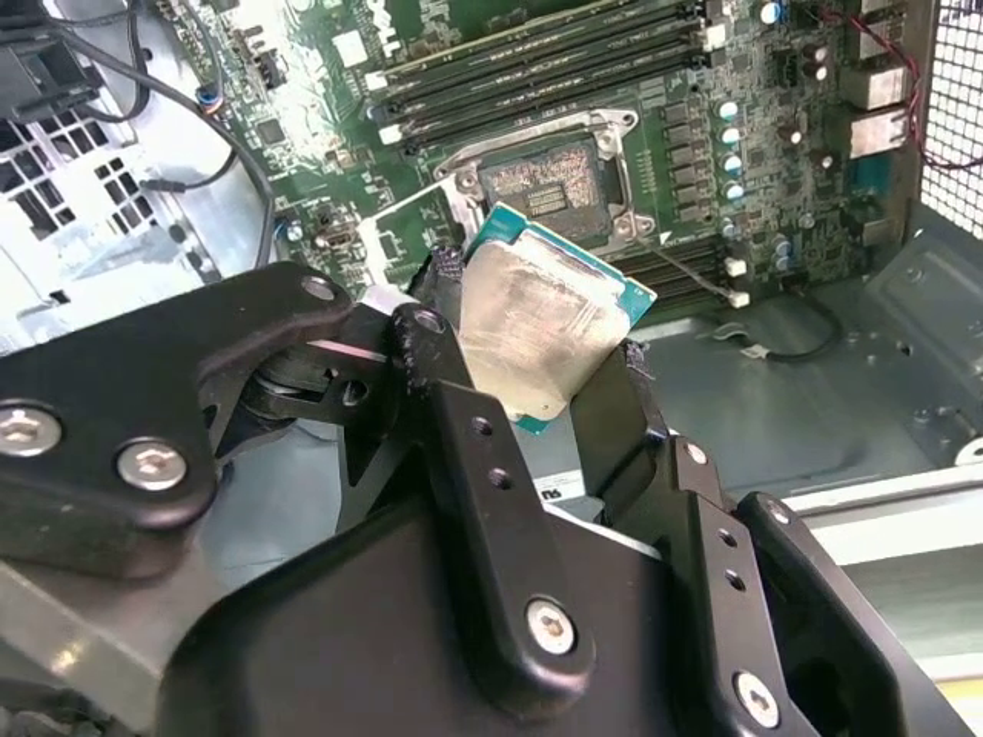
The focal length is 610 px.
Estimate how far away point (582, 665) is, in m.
0.061
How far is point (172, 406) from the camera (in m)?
0.068
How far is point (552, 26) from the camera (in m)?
0.263
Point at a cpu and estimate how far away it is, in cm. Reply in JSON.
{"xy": [546, 315], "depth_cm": 14.5}
